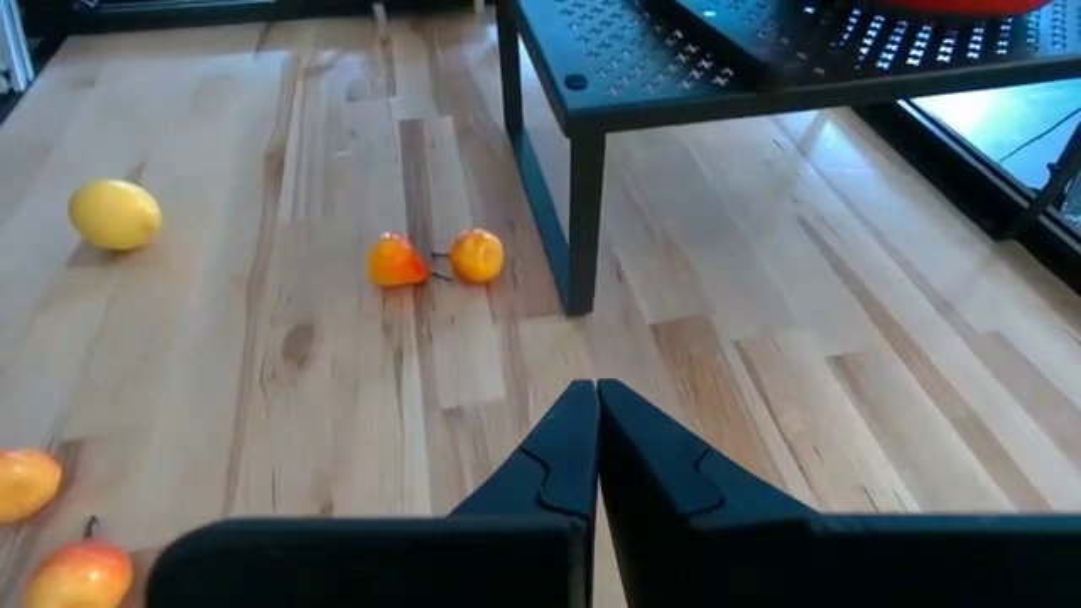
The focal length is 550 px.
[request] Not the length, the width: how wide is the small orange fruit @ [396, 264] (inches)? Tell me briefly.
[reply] Around 1.2 inches across.
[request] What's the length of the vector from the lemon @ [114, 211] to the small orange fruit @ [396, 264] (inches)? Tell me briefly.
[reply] About 6.9 inches, straight-line.
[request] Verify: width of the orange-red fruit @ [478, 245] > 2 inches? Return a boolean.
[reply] false
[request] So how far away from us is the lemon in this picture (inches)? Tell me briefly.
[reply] Roughly 12.9 inches from the viewpoint.
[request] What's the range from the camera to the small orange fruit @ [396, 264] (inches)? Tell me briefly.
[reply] About 12.7 inches.
